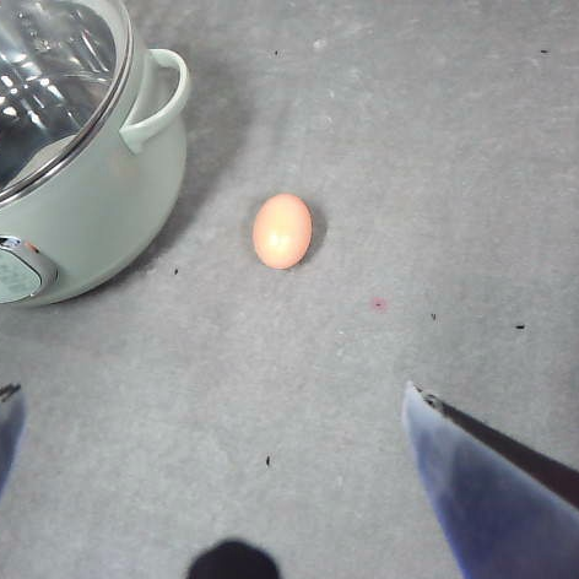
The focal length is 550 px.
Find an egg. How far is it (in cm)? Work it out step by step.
Position in the image: (283, 220)
Edge pixels: (282, 194), (282, 268)
Size in pixels = 268 - 194 = 74 px
Physical size ~ 5.4 cm
Distance from the camera = focal length * physical size / size in pixels = 550 * 5.4 / 74 = 40.1 cm
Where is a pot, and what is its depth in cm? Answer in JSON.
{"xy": [11, 166], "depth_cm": 47.7}
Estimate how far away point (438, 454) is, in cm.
11.6
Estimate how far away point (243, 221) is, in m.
0.445
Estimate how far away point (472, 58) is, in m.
0.459
